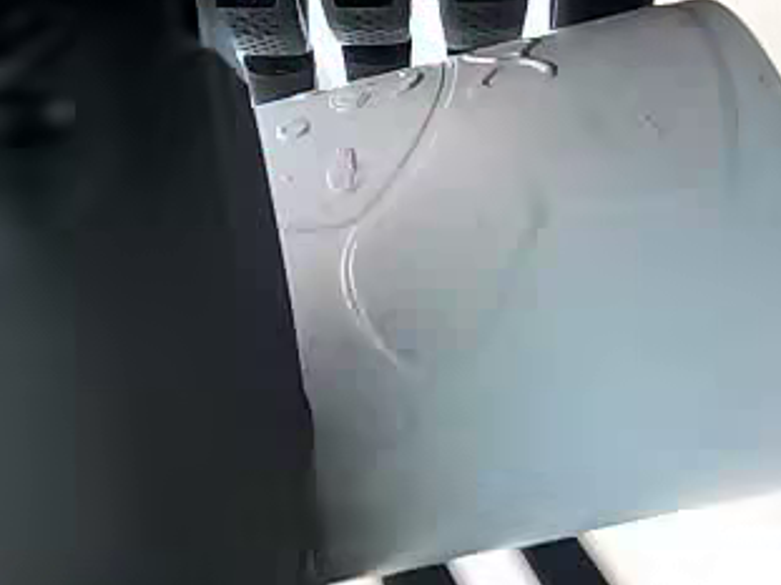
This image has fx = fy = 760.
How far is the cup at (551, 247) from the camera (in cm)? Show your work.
Real size ≈ 5.9 cm
Edge pixels: (506, 45), (613, 523)
Size in the image = √((613 - 506)² + (523 - 45)²) = 490 px
Depth = focal length · real size / size in the image = 760 · 5.9 / 490 = 9.2 cm
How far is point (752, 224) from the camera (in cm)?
8.9
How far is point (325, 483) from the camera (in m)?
0.084
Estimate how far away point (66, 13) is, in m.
0.050
